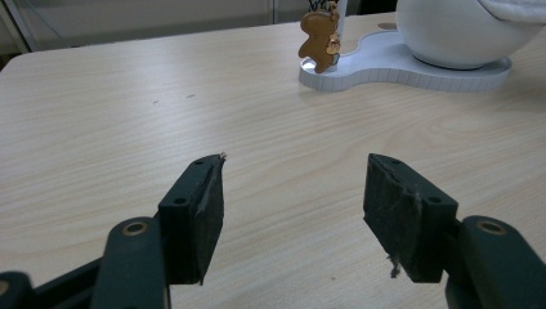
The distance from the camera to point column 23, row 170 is 19 centimetres.
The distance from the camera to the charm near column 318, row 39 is 26 centimetres.
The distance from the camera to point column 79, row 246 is 14 centimetres.
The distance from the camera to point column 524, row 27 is 24 centimetres.
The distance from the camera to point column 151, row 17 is 135 centimetres.
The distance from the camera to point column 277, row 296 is 13 centimetres.
